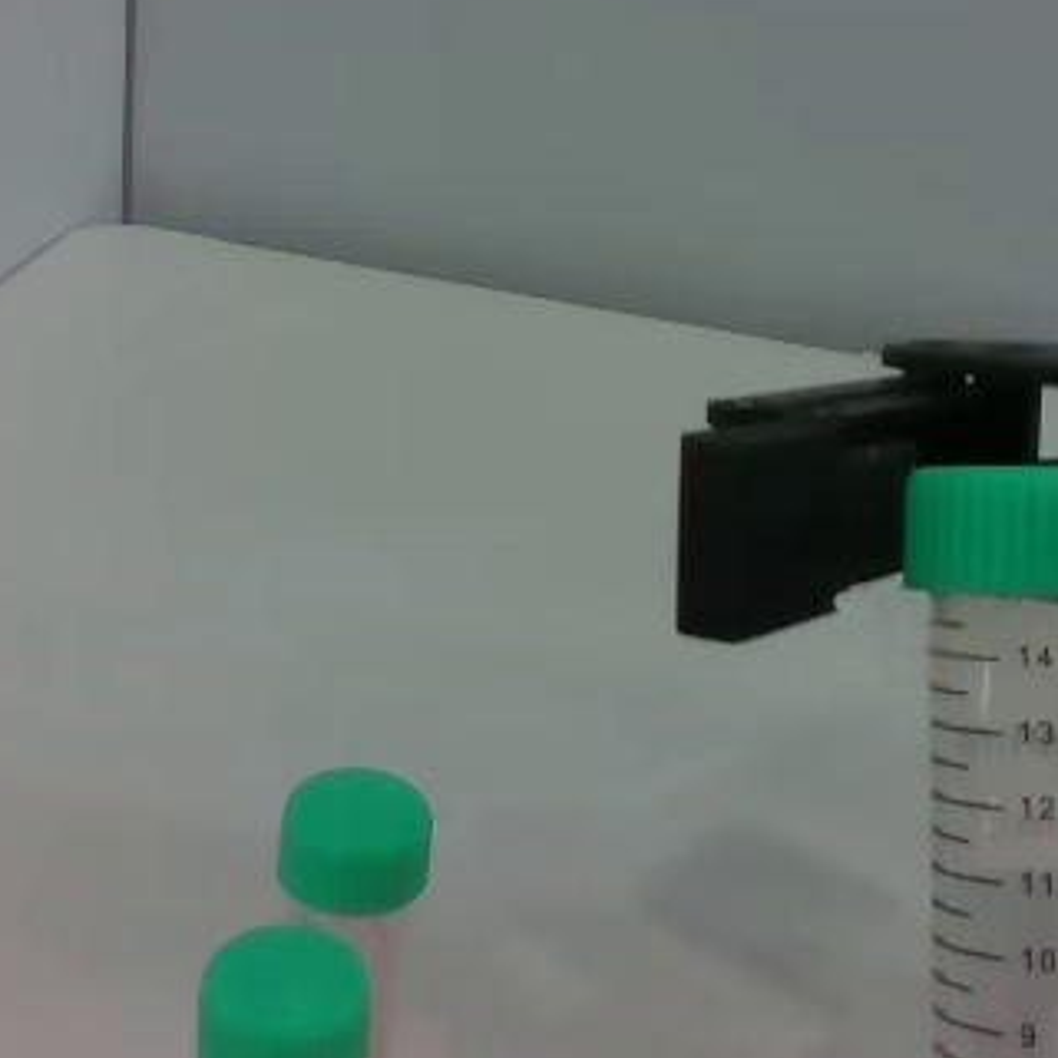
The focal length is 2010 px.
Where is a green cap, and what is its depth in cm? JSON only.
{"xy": [358, 828], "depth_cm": 27.1}
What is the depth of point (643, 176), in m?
0.764
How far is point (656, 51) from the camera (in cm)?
74.3
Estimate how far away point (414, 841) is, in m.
0.272
